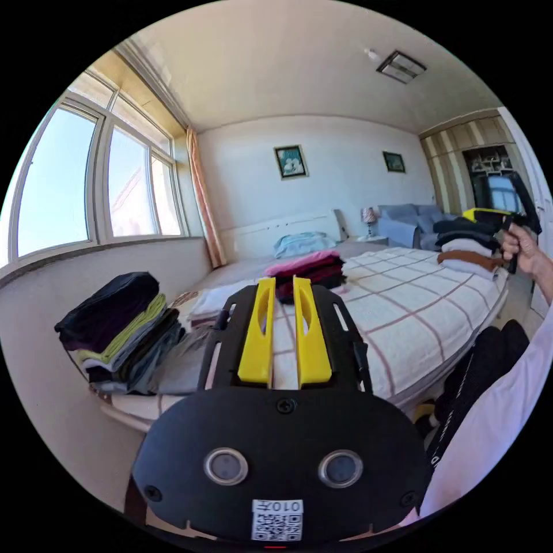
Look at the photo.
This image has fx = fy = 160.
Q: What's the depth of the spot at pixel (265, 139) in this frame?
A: 221.6cm
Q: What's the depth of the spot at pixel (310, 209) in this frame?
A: 259.8cm
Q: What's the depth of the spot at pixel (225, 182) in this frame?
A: 238.6cm
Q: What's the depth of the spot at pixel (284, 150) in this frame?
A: 230.2cm
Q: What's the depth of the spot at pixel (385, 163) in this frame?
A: 236.7cm
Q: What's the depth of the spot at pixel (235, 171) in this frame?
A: 234.8cm
